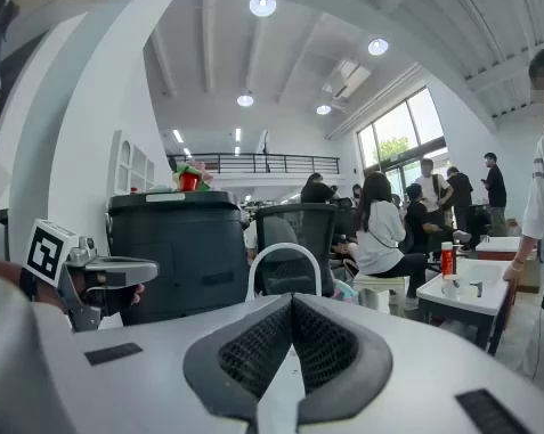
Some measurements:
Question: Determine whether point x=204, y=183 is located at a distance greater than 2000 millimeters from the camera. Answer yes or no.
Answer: no

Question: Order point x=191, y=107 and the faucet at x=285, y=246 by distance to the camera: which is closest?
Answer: the faucet at x=285, y=246

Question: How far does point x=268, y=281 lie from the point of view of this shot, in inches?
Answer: 38.2 inches

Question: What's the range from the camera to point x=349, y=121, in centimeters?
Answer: 531.7 centimeters

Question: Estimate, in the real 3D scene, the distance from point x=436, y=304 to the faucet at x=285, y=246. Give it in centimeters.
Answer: 80.0 centimeters

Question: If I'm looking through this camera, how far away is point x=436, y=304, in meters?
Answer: 0.546 meters

